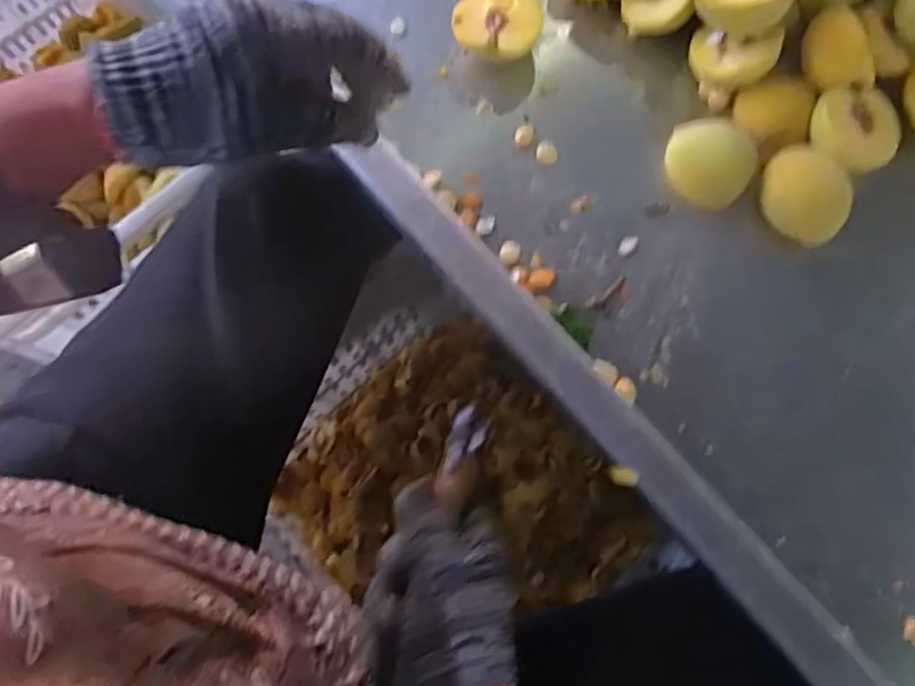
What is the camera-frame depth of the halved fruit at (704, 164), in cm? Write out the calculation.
Edge pixels: (662, 163), (758, 163)
Physical size parallel to the image plane ≈ 6.5 cm
Size in the image = 758 − 662 = 96 px
Focal length ≈ 670 px
Distance = focal length × physical size ÷ size in the image = 670 × 6.5 ÷ 96 = 45.4 cm
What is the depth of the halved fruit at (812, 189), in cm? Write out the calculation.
Edge pixels: (806, 145), (806, 247)
Physical size parallel to the image plane ≈ 6.7 cm
Size in the image = 247 − 145 = 102 px
Distance = focal length × physical size ÷ size in the image = 670 × 6.7 ÷ 102 = 44.0 cm
